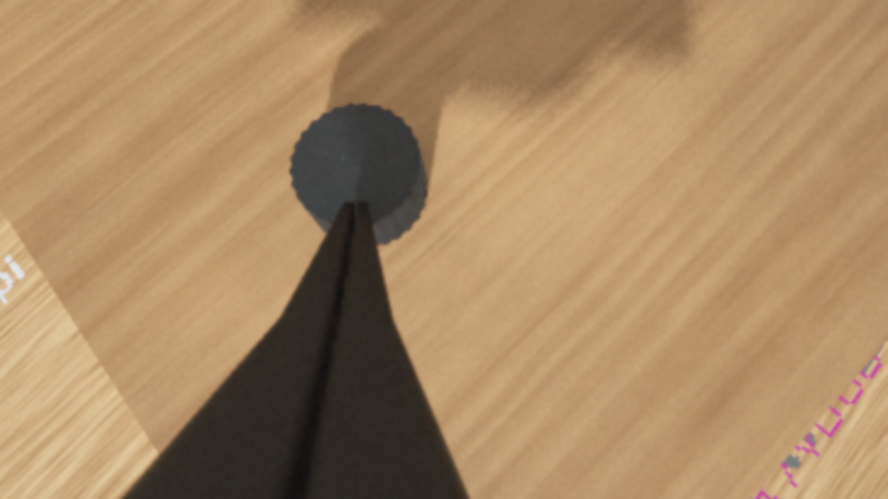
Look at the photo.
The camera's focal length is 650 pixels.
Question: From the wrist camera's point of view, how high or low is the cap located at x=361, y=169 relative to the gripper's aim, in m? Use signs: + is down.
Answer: -0.006

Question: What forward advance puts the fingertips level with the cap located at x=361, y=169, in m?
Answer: 0.011

